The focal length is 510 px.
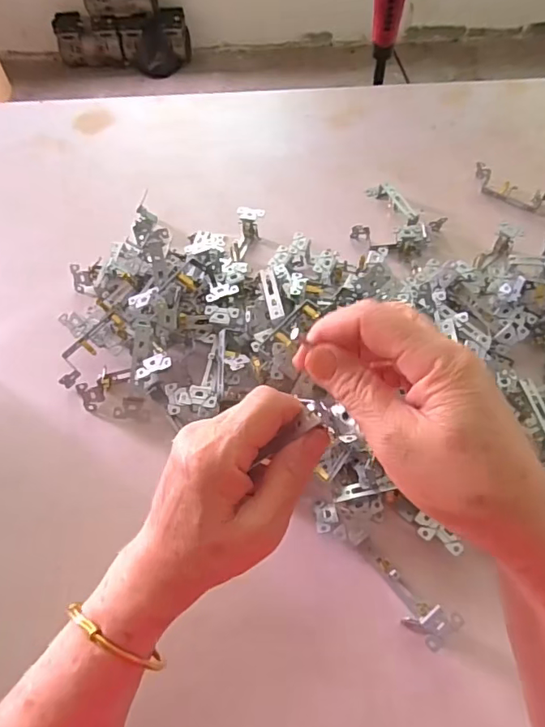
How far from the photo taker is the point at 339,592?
1.316 ft

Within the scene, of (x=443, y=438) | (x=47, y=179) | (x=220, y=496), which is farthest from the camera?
(x=47, y=179)

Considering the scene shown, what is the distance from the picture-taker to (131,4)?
2.130 m

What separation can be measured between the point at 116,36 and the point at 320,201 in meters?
2.156

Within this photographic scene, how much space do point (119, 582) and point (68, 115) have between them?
70.7 centimetres

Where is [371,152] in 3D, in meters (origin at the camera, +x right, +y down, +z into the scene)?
(0.133, -0.283, 0.683)

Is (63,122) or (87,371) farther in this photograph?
(63,122)

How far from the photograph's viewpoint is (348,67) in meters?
2.199

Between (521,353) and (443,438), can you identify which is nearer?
(443,438)

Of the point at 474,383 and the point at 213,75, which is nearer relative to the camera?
the point at 474,383

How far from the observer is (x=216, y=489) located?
258mm

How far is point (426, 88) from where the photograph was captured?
76.1cm

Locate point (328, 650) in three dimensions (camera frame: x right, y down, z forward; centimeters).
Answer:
(4.2, 21.7, 38.6)

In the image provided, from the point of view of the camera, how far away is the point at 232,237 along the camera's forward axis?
2.001ft

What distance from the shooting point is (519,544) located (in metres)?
0.217

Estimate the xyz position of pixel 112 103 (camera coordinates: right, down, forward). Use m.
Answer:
(-0.243, -0.394, 0.773)

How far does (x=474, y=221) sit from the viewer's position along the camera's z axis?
0.601 m

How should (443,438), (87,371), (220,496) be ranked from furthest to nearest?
(87,371) > (220,496) > (443,438)

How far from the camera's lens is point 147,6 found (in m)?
2.131

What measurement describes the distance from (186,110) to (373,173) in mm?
308

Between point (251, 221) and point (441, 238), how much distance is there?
221mm

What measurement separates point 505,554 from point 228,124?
691mm

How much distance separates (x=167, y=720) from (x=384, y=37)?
3.908ft
